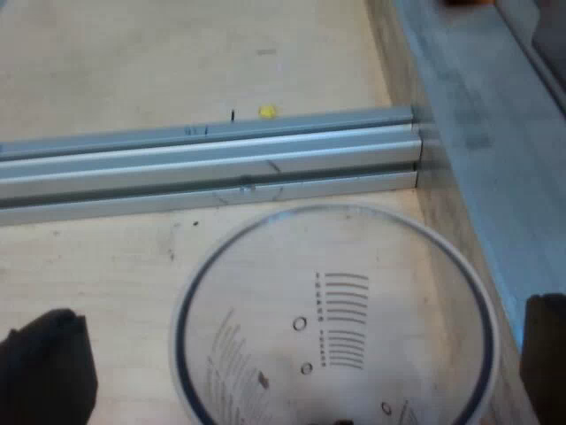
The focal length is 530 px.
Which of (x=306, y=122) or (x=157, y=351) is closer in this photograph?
(x=157, y=351)

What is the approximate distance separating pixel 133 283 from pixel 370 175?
11.9 cm

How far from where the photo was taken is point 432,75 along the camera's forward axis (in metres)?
0.238

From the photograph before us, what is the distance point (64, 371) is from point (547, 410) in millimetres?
99

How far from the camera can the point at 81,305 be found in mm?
229

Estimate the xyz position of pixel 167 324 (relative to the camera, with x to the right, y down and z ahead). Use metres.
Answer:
(-0.050, 0.040, 0.220)

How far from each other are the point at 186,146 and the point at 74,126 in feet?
0.329

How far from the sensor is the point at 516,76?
0.232 metres

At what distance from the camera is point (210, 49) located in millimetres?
359

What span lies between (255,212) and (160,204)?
4.6 cm

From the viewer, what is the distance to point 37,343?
99 mm

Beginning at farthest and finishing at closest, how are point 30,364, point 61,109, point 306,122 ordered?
point 61,109 > point 306,122 > point 30,364

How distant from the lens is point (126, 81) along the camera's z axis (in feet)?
1.117

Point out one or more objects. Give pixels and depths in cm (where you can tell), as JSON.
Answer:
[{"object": "clear measuring glass", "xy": [336, 319]}, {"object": "aluminium rail", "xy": [203, 168], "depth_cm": 24.4}]

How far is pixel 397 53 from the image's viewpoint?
0.281 m

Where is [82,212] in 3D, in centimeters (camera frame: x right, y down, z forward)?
(-10.0, -0.6, 26.0)

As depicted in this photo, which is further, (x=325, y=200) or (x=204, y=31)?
(x=204, y=31)

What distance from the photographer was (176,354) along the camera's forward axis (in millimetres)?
83
